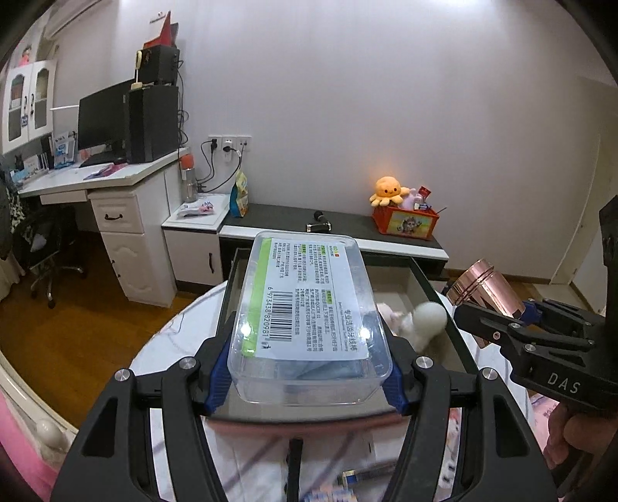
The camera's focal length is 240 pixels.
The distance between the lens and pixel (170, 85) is 79.3cm.
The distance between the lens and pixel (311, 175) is 123.7cm.
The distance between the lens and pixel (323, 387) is 6.9cm.
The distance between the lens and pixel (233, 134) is 110.5cm.
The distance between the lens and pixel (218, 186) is 125.3cm.
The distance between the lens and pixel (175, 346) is 24.0cm.
